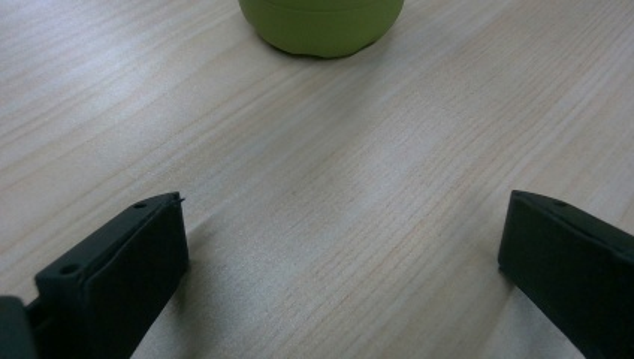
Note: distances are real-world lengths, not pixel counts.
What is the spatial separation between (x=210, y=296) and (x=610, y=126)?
0.153m

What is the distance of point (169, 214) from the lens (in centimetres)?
7.6

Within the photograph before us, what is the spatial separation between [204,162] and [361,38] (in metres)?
0.075

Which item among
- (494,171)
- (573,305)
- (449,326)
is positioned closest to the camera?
(573,305)

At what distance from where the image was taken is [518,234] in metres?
0.079

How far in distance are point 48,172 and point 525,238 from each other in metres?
0.145

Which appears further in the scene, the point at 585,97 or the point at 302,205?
the point at 585,97

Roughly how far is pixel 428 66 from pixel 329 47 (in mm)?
42

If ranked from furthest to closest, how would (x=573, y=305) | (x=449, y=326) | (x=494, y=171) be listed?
(x=494, y=171)
(x=449, y=326)
(x=573, y=305)

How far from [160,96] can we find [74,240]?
5.9 centimetres

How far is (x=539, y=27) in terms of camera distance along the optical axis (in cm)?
14.5

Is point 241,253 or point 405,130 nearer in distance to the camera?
point 241,253

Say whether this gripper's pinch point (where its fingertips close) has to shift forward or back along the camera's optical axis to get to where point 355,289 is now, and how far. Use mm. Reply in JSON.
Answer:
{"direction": "back", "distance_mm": 19}

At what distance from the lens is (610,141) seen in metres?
0.117

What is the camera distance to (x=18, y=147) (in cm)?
11.3

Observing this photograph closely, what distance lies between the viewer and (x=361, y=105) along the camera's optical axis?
0.123 m

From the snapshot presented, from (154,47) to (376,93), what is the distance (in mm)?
95

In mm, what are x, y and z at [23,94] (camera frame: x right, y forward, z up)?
(-113, 124, 32)

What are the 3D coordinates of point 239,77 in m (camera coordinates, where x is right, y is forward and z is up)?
(-0.030, 0.129, 0.041)

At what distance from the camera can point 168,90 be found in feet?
0.412

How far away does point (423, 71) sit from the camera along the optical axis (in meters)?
0.132

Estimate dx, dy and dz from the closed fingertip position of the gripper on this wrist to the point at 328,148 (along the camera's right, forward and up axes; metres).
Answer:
(-0.006, 0.002, 0.017)

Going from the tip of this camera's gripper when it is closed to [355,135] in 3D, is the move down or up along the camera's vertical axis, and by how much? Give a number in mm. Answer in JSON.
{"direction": "up", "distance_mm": 22}

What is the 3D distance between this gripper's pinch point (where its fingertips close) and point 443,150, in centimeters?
3.8

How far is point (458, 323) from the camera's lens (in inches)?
3.52

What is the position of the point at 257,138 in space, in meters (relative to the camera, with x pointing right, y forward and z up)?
(-0.021, 0.116, 0.014)
